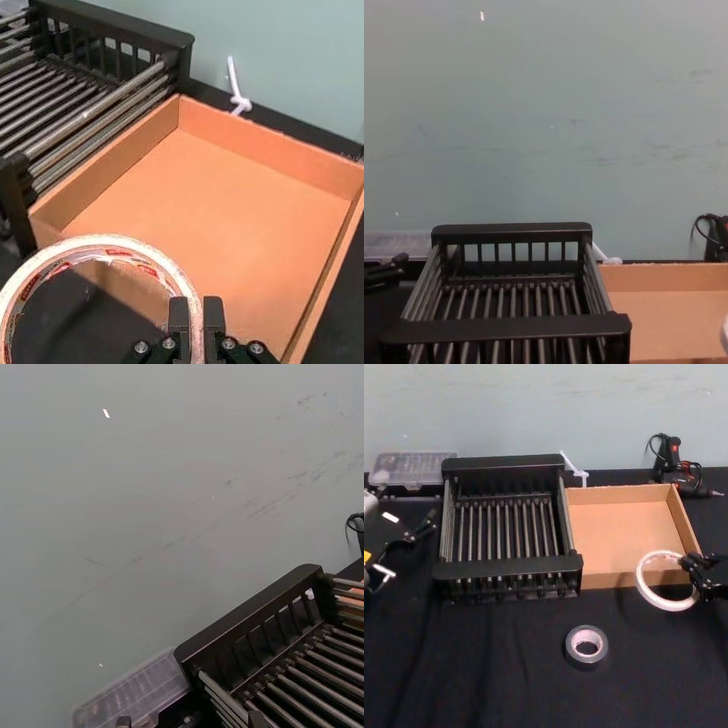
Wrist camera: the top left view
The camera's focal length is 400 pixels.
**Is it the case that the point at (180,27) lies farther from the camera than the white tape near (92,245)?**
Yes

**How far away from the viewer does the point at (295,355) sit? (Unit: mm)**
Approximately 211mm.

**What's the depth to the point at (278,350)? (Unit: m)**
0.253m, roughly.

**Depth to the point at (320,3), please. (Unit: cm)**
It's about 38.3cm away.

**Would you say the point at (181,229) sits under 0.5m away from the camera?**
Yes

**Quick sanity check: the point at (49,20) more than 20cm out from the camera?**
Yes

